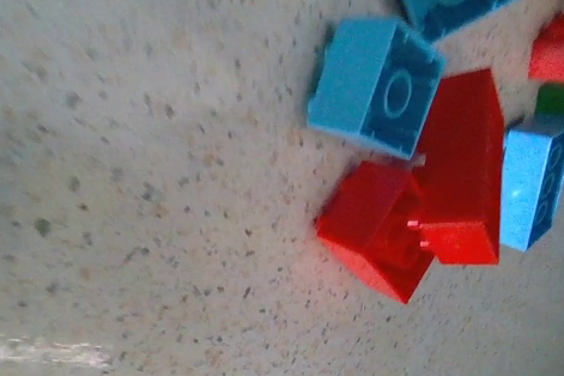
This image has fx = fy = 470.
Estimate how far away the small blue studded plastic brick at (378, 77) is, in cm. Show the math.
Physical size ≈ 3.2 cm
Endpoints: (357, 139), (399, 19)
Size in the image = √((399 - 357)² + (139 - 19)²) = 127 px
Depth = focal length × physical size / size in the image = 470 × 3.2 / 127 = 11.8 cm
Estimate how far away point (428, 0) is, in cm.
14.9
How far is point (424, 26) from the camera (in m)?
0.154
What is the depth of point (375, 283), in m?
0.174
